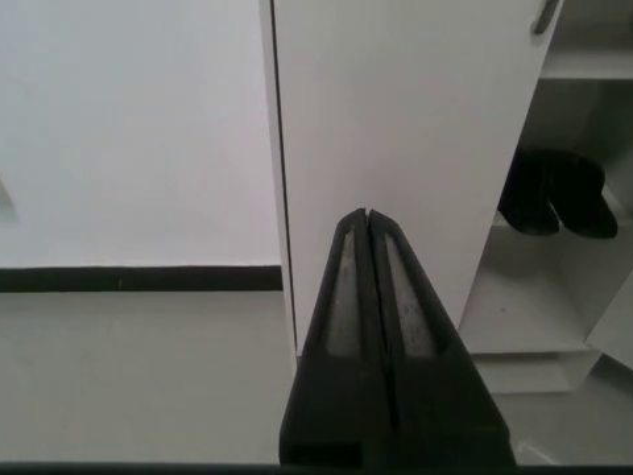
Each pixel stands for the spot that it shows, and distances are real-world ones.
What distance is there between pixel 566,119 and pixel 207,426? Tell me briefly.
The distance of pixel 566,119 from pixel 207,426 is about 787 millimetres.
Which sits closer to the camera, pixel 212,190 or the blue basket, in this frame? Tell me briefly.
I don't see any blue basket in this image.
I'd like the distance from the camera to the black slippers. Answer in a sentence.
The camera's distance to the black slippers comes out to 605 millimetres.
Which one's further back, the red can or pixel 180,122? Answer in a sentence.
I can't tell, because I don't see any red can.
